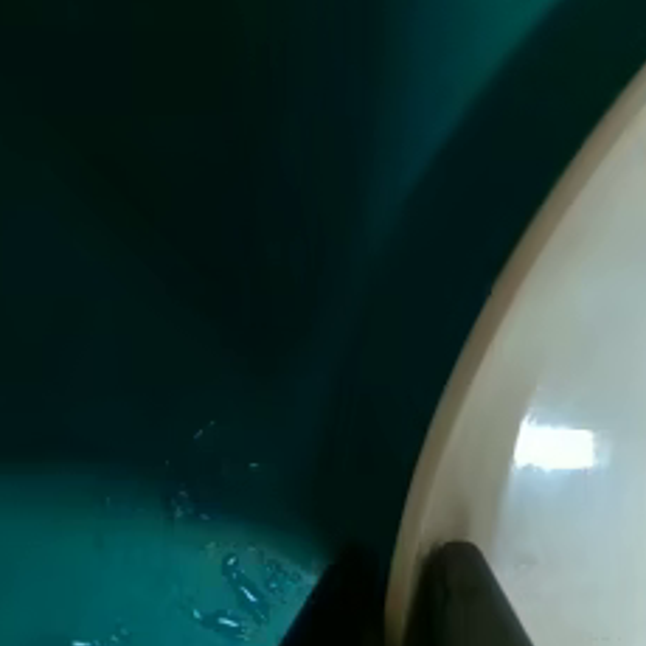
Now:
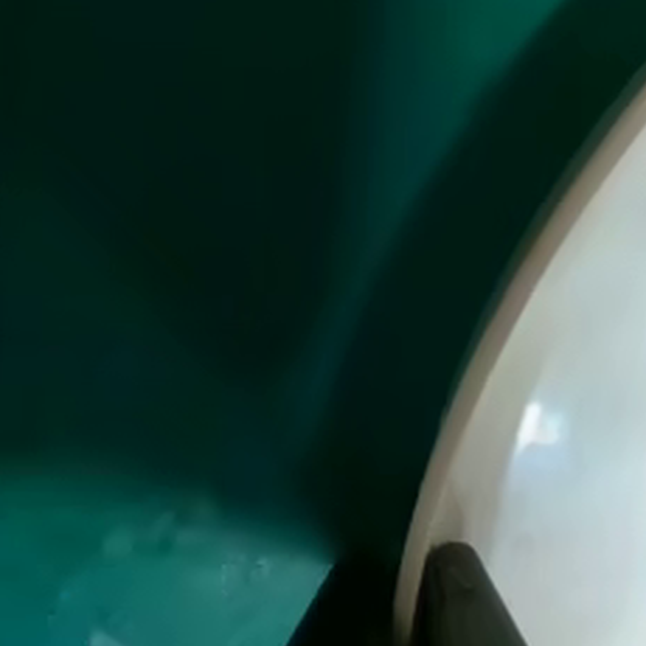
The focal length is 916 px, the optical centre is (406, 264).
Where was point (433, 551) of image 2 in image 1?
on the gripper
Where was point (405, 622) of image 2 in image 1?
on the gripper
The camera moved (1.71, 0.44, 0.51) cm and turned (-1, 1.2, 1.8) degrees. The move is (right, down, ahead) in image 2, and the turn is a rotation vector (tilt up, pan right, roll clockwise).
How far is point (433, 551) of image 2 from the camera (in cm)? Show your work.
In image 1: it moves with the camera, so can't triangulate
Estimated depth: about 8.9 cm
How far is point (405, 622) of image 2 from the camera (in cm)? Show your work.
In image 1: it moves with the camera, so can't triangulate
Estimated depth: about 8.6 cm
